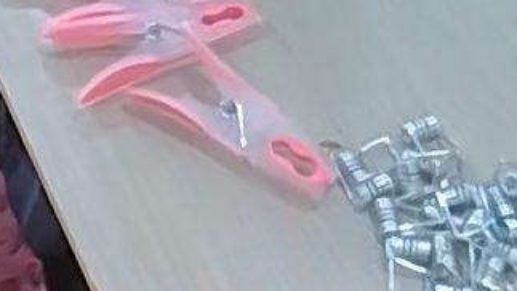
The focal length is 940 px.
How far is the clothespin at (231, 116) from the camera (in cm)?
33.5
